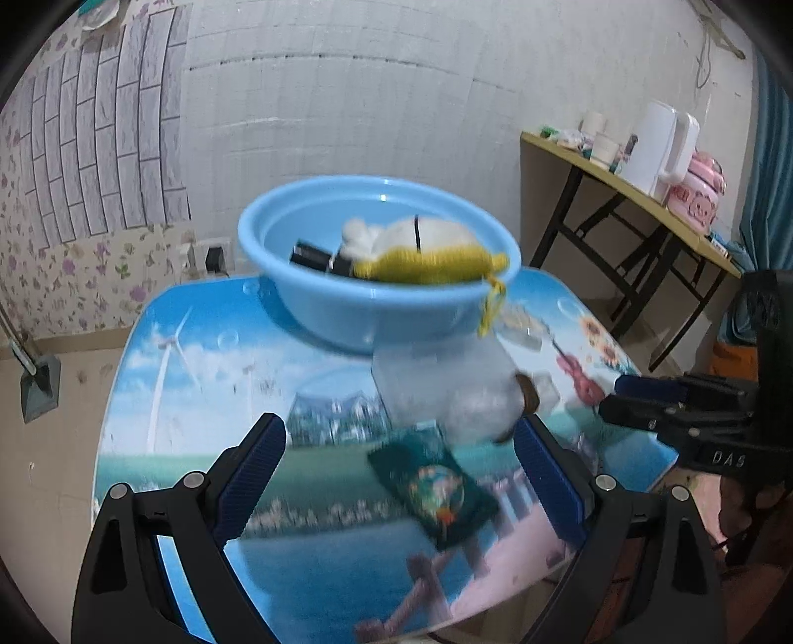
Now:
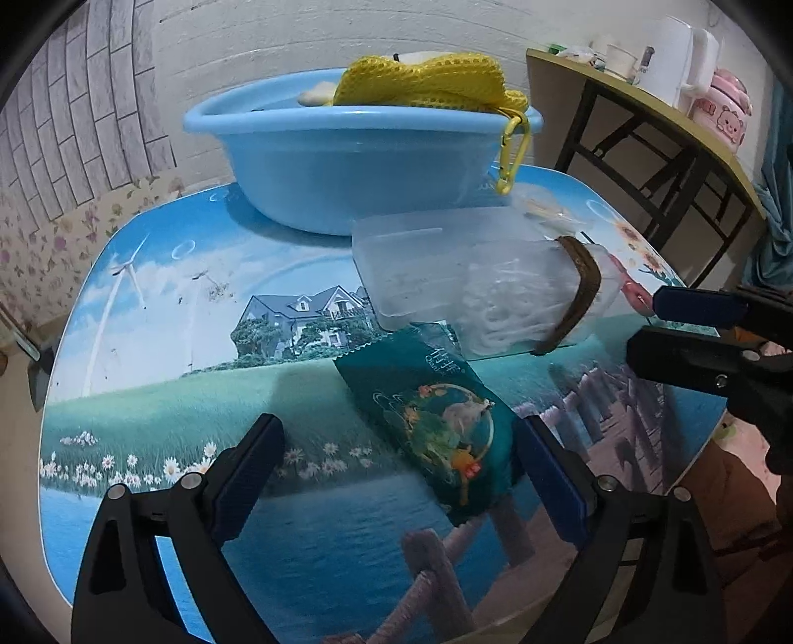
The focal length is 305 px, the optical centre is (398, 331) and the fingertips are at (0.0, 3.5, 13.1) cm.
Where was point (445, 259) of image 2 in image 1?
[438, 384]
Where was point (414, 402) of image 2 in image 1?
[415, 477]
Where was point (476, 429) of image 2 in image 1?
[453, 495]
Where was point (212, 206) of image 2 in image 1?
[248, 299]
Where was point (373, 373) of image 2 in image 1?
[389, 459]
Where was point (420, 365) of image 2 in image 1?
[419, 455]
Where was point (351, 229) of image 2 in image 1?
[372, 351]
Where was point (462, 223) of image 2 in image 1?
[452, 353]
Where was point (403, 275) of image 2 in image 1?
[410, 398]
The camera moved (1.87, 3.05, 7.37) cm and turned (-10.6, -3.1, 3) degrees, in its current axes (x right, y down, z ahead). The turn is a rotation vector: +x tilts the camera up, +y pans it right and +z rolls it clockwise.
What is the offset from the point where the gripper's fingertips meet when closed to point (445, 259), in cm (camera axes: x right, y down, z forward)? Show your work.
Match in image 1: (438, 384)
Lens distortion: small
Without the rotation = (438, 384) rotated by (10.6, 3.1, -3) degrees = (456, 325)
Parallax in y = 325 − 259 = 66 px
Pixels from centre = 325 − 331 = -6 px
Depth = (focal length × move down − pixels from centre × move ahead) / parallax = (305 × 3.05 − (-6) × 7.37) / 66 = (930.25 − (-44.22)) / 66 = 974.47 / 66 = 14.8 cm
Right of the camera = (x − centre x) × depth / focal length = (445 − 398) × 14.8 / 305 = 2.3 cm
Down from the camera = (y − centre y) × depth / focal length = (259 − 331) × 14.8 / 305 = -3.5 cm
From the fingertips = (right, down, depth) − fingertips = (2.3, -3.5, 14.8) − (0.0, 3.5, 13.1) = (2.3, -7.0, 1.7) cm
Would closing now pinch that exact spot? no
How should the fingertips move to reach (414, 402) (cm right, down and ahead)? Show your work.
Match in image 1: (415, 477)
Lens distortion: too large to triangulate
Depth by eye ≈ 11.9 cm
Right of the camera = (x − centre x) × depth / focal length = (414 − 398) × 11.9 / 305 = 0.6 cm
Down from the camera = (y − centre y) × depth / focal length = (402 − 331) × 11.9 / 305 = 2.8 cm
From the fingertips = (right, down, depth) − fingertips = (0.6, 2.8, 11.9) − (0.0, 3.5, 13.1) = (0.6, -0.7, -1.2) cm
Would closing now pinch that exact spot? yes
